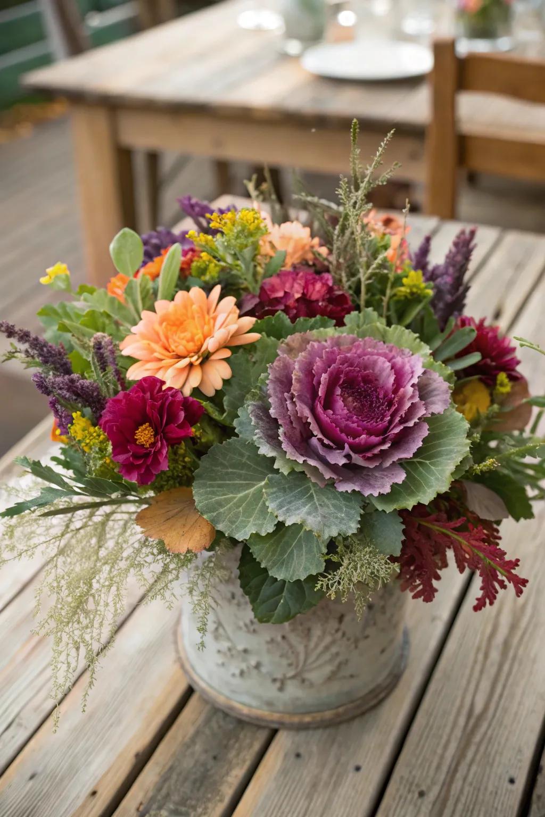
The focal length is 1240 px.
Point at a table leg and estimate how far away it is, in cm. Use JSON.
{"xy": [101, 186], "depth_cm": 255.5}
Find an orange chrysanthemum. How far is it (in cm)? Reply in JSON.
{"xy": [188, 340], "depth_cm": 95.5}
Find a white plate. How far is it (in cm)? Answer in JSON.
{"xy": [368, 59], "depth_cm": 232.5}
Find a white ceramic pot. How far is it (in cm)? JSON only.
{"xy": [295, 656], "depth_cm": 105.1}
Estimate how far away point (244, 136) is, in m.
2.27
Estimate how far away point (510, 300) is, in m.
1.66
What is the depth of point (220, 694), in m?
1.11
